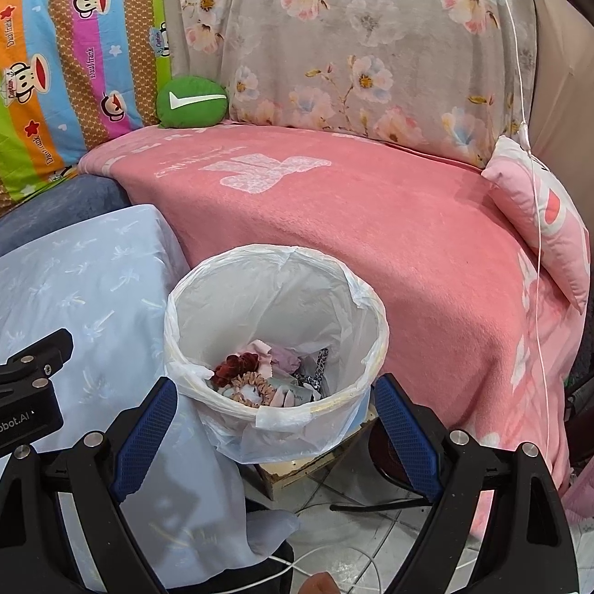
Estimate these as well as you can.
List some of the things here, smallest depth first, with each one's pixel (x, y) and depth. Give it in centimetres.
- pink blanket: [455, 282]; 31.3 cm
- beige scrunchie: [267, 392]; 41.4 cm
- dark red scrunchie: [234, 366]; 42.4 cm
- white trash bin: [304, 301]; 42.7 cm
- green cushion: [187, 102]; 101.8 cm

